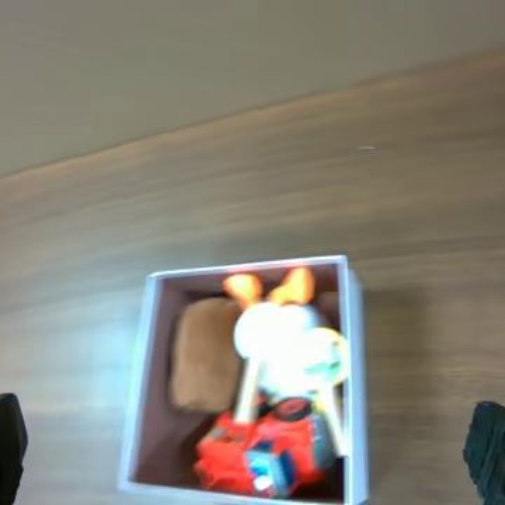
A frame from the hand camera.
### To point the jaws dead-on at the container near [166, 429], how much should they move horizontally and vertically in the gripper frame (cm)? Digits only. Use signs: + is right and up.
[-8.5, -26.1]

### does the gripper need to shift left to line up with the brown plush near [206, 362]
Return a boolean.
true

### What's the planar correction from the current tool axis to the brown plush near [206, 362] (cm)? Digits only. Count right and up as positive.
[-4.3, -18.4]

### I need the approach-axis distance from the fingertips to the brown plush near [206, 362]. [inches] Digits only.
9.9

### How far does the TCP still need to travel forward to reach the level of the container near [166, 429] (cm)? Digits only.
24.8

